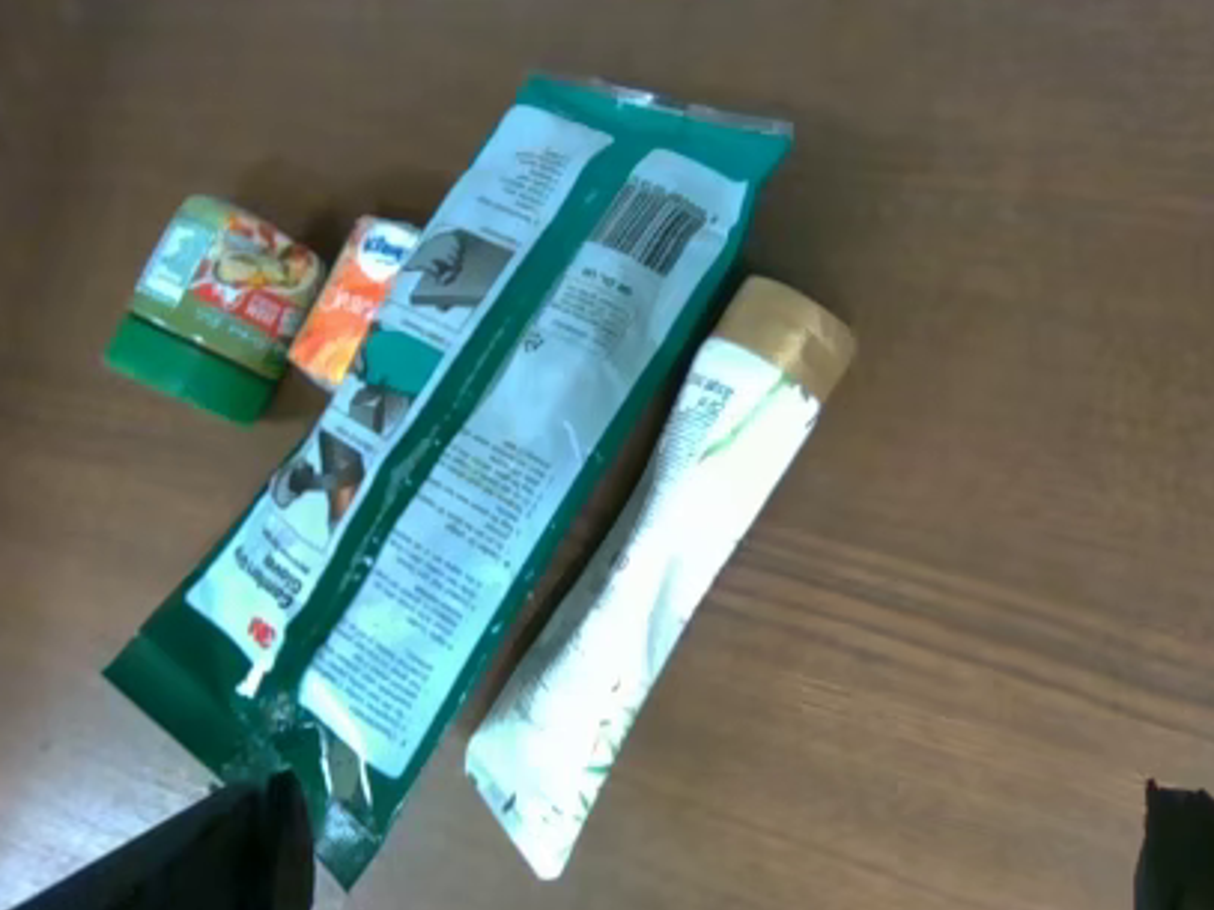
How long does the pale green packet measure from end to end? 299 millimeters.
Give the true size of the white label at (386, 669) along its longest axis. 238 millimeters.
